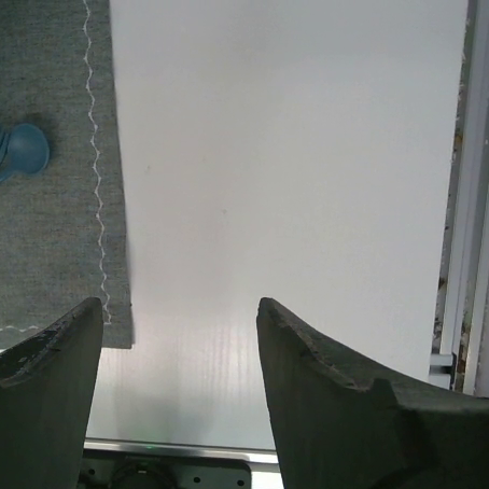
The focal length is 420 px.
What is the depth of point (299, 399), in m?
0.097
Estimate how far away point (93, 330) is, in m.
0.132
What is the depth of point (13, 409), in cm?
6.9
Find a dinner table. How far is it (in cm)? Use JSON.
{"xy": [267, 162], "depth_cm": 34.3}
